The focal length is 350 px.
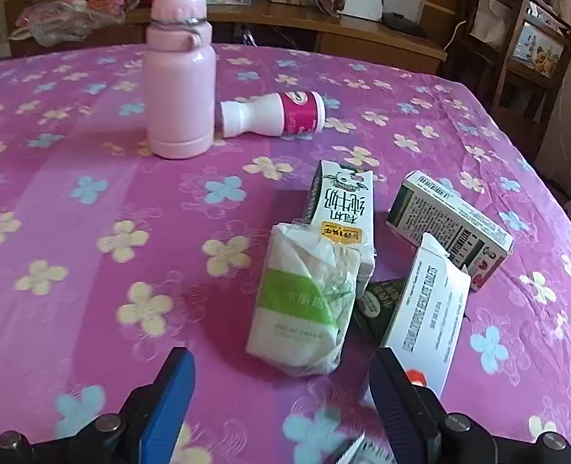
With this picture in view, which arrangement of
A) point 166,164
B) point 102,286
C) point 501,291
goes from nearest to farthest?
point 102,286, point 501,291, point 166,164

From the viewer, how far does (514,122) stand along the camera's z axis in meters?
1.21

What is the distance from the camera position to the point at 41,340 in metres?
0.18

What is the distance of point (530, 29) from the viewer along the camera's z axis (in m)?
0.98

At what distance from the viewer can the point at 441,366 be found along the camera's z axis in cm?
18.2

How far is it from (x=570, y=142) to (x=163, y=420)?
1.86 metres

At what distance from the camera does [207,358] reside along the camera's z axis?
7.62 inches

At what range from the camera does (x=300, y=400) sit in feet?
0.60

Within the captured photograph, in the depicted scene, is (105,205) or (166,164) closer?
(105,205)

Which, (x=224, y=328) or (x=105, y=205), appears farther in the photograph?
(x=105, y=205)

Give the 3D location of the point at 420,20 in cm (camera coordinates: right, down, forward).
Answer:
(64.8, -103.9, 139.7)

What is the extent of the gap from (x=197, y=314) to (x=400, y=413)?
6.27 inches

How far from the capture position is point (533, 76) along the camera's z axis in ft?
3.67

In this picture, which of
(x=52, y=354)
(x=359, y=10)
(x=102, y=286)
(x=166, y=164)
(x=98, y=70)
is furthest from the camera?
(x=359, y=10)

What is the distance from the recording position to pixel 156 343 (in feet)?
0.64

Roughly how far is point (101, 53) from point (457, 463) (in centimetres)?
77.5

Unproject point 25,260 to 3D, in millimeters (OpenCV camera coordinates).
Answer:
(-202, 17, 219)

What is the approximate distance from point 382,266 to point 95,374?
216 mm

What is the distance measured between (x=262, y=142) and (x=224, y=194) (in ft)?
0.32

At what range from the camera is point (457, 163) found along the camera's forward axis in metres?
0.41

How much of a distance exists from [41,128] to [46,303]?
0.914ft

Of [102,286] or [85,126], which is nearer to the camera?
[102,286]

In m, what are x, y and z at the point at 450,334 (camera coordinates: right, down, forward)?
(0.102, 0.061, 0.193)
